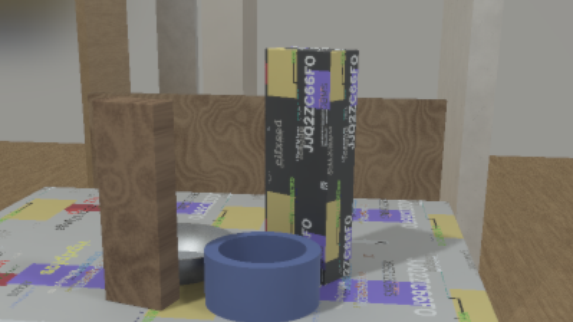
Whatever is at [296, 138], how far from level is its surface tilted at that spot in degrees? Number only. 90
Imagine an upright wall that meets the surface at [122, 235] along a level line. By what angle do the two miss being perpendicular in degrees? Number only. 90
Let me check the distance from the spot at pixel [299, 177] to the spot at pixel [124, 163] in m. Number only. 0.162
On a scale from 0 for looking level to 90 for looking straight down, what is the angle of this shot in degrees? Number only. 11
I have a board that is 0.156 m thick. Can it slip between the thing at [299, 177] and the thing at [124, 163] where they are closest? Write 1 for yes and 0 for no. 0
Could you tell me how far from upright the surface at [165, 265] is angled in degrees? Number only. 0
